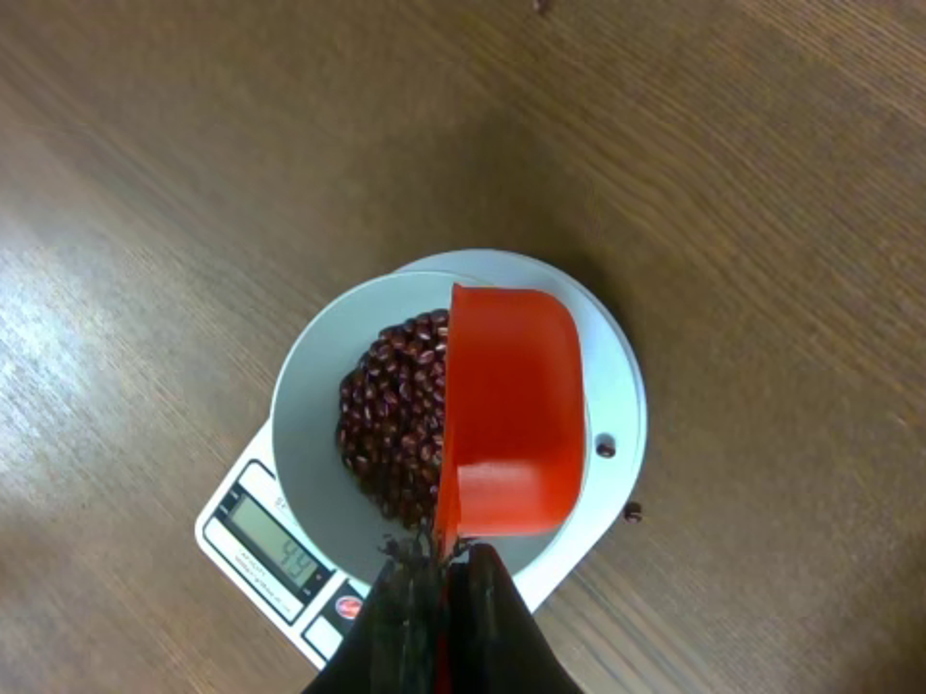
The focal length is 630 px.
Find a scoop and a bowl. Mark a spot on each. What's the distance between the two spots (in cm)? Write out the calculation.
Scoop: pixel (514, 401), depth ≈ 11.9 cm
Bowl: pixel (338, 519), depth ≈ 24.8 cm
Difference in the image plane ≈ 8.2 cm
Depth difference = 24.8 - 11.9 = 12.9 cm
Distance = √(difference in the image plane² + depth difference²) = √(8.2² + 12.9²) = 15.3 cm
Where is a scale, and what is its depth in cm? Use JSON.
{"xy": [303, 594], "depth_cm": 30.5}
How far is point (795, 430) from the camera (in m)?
0.278
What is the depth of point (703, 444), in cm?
28.6
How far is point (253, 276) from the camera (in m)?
0.337
